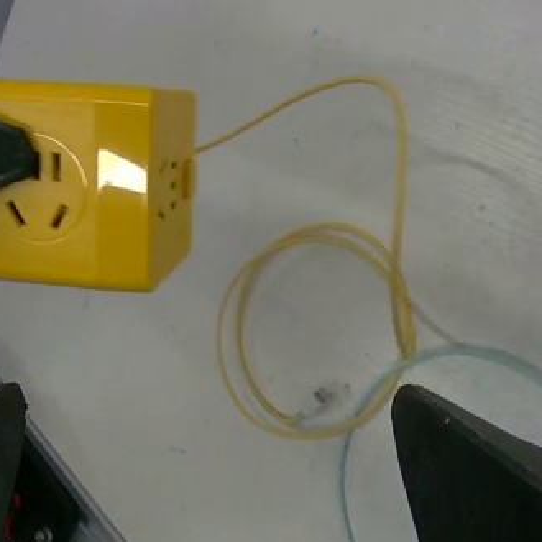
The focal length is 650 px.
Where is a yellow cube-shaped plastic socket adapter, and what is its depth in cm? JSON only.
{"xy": [104, 222], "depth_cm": 18.3}
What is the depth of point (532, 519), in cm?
8.5
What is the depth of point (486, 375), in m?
0.295
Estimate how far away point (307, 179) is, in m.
0.368
